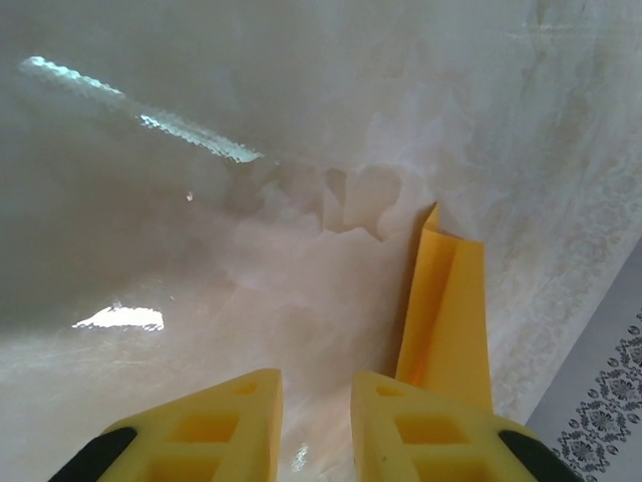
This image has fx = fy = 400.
> how far ahead of the gripper tips is the plane at (x=446, y=311) along its axis
Use centimeters.
~8.1 centimetres.
> Lateral offset direction of the plane at (x=446, y=311) relative to the TCP: left or right?
Right.
